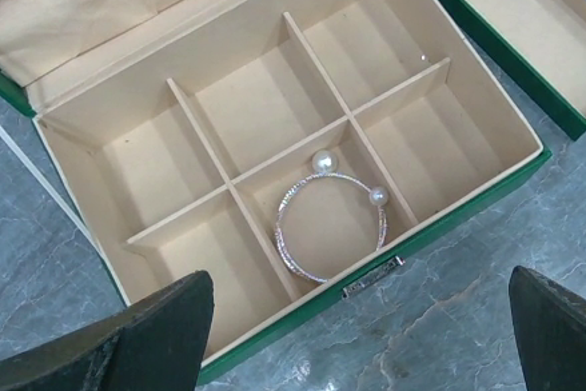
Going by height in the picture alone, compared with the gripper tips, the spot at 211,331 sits lower.
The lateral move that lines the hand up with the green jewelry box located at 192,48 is 3.9 inches left.
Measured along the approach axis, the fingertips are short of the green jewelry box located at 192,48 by 7.5 inches.
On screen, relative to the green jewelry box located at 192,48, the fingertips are lower.
